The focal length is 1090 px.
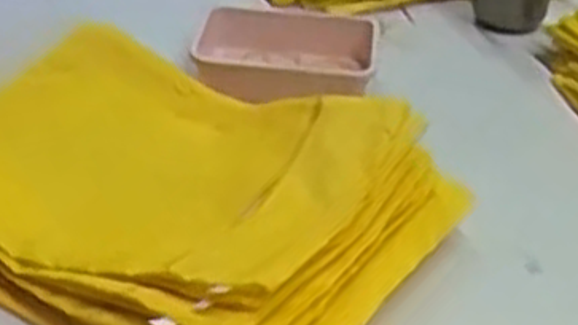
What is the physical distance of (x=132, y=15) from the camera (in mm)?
1315

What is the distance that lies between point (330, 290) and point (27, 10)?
63.5 cm

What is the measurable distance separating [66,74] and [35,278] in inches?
8.29

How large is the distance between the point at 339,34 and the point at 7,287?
0.469 m

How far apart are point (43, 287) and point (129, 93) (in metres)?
0.208

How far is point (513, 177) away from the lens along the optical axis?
3.090 feet

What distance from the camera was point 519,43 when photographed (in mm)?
1176

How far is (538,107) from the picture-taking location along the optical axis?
3.428 ft

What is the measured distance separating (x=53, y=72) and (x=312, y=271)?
309 mm

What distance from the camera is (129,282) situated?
28.38 inches

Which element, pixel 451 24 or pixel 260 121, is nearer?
pixel 260 121

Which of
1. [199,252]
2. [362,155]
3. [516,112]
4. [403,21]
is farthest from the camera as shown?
[403,21]

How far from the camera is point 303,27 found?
1109 mm

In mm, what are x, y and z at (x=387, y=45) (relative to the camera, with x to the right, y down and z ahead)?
(99, -119, 1130)

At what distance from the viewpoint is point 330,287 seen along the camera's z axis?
74.8cm

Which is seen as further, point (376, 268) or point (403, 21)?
point (403, 21)

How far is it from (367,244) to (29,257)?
0.790ft

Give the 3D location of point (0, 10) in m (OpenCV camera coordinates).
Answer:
(-0.332, -0.176, 1.231)

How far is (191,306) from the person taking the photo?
69.5cm

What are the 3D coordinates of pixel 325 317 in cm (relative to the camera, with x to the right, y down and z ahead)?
(2.4, 10.3, 73.2)

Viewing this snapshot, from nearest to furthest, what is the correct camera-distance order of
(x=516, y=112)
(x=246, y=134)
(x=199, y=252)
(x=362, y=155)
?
(x=199, y=252), (x=362, y=155), (x=246, y=134), (x=516, y=112)

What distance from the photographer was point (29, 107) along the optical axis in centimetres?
83.8
